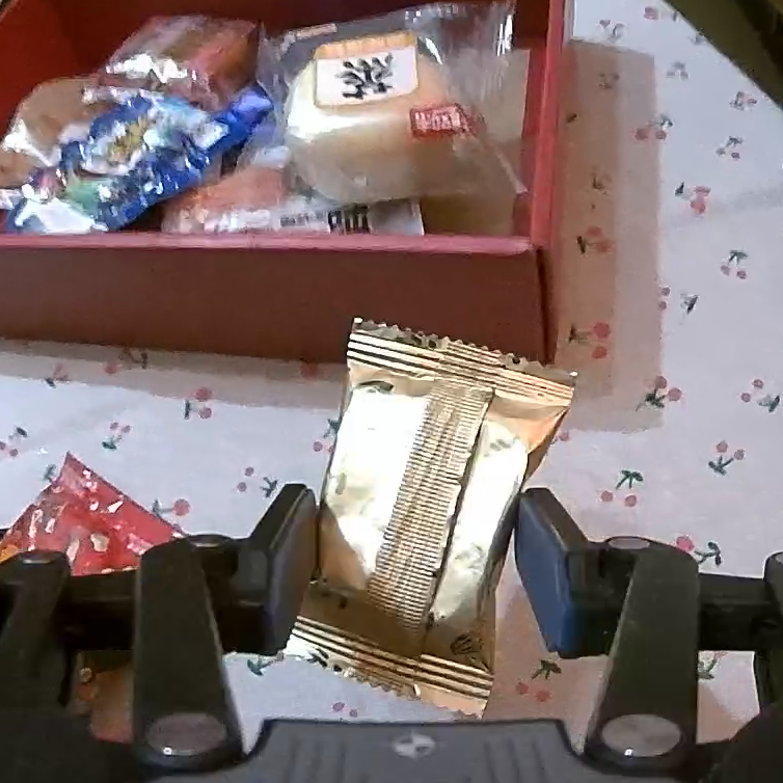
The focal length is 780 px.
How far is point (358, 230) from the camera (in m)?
0.282
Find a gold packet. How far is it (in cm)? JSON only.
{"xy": [442, 431], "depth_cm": 15.3}
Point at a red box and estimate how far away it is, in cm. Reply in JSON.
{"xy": [269, 295], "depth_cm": 24.3}
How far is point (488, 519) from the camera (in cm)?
14.4
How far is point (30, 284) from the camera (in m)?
0.267
